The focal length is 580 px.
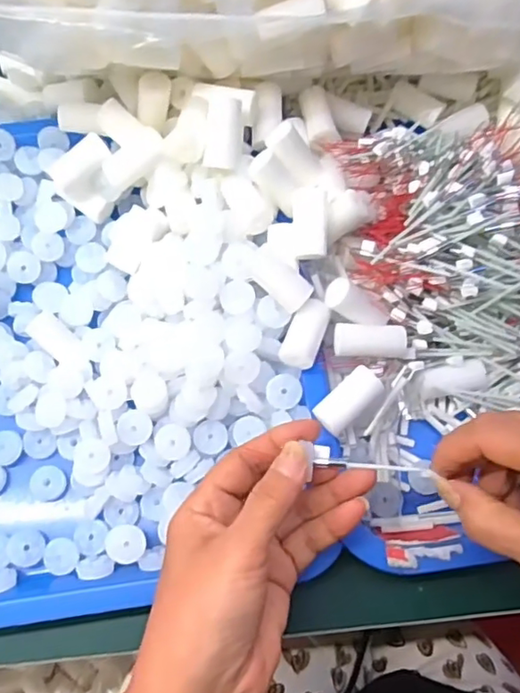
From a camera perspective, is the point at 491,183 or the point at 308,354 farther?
the point at 491,183

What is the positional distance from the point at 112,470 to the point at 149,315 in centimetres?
9.8

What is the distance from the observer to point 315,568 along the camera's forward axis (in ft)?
1.012

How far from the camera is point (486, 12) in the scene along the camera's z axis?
1.184ft

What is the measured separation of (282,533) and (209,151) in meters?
0.226

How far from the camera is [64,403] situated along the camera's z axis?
1.124 ft

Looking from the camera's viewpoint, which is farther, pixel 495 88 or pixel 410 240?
pixel 495 88

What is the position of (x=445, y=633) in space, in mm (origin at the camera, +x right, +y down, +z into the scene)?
(153, 238, 473)

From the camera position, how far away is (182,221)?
14.47 inches

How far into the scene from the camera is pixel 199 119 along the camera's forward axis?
1.161 feet

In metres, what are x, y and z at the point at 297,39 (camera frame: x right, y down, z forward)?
(0.022, -0.182, 0.353)

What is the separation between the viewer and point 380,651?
469 mm

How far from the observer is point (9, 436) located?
1.145 feet

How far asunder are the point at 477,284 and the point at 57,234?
273 mm

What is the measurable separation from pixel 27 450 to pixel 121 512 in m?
0.071

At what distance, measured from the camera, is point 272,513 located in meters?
0.256

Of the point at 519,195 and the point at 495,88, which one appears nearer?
the point at 519,195

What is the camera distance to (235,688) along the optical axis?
237mm

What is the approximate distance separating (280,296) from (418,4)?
189mm

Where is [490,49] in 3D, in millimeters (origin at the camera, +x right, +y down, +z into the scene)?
(147, -190, 385)

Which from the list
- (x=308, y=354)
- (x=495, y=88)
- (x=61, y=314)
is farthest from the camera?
(x=495, y=88)

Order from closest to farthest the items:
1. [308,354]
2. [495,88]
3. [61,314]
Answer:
[308,354]
[61,314]
[495,88]

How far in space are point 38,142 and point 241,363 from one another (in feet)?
0.716
